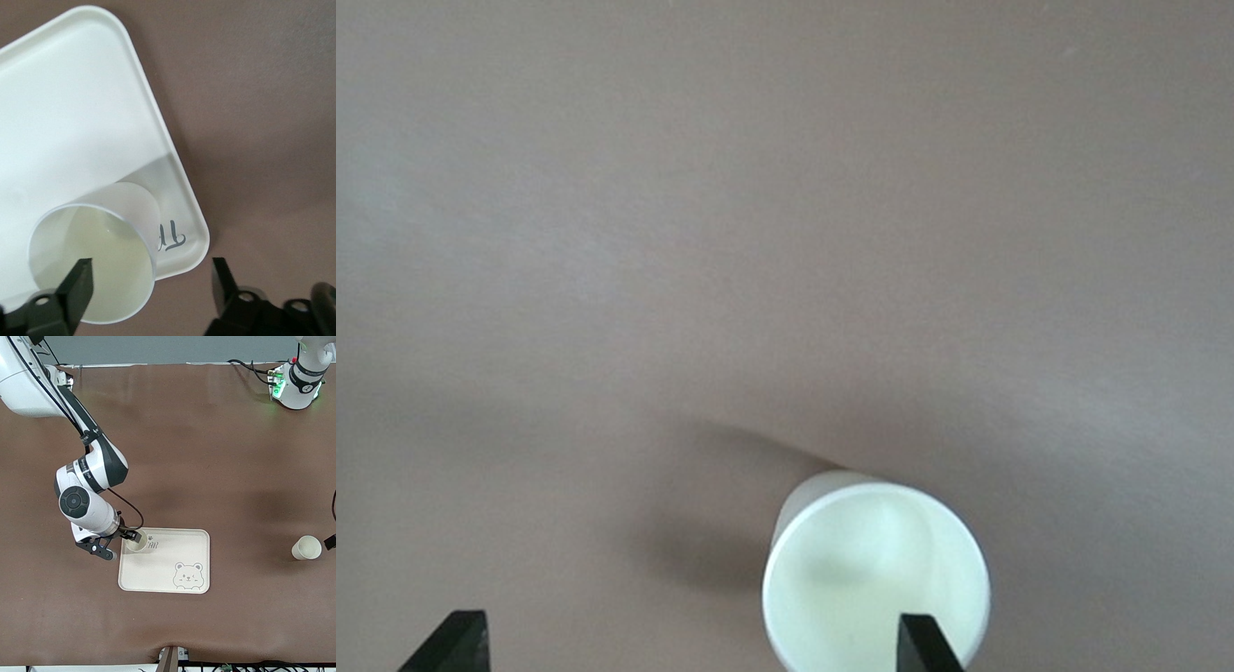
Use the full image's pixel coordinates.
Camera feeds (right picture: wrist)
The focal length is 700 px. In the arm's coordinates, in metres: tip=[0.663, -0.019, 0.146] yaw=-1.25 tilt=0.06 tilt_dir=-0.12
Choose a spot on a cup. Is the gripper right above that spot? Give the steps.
Cup: at (874, 588)
Going straight down, the gripper lands at: (706, 513)
Gap right in the image ≈ 0.067 m
Gap up in the image ≈ -0.024 m
Image right, in the arm's axes = (cos(yaw), sin(yaw)) = (cos(-1.25), sin(-1.25)) = (0.315, -0.949)
Image up, in the arm's axes = (-sin(yaw), cos(yaw)) = (0.949, 0.315)
Move = gap right · image right + gap up · image up = 0.067 · (0.315, -0.949) + (-0.024) · (0.949, 0.315) = (-0.002, -0.071) m
Target = tip + move = (0.663, -0.019) + (-0.002, -0.071) = (0.661, -0.090) m
Distance to move = √((-0.002)² + (-0.071)²) = 0.071 m
Lined up (within 0.02 m)? 0.071 ≥ 0.02, so no
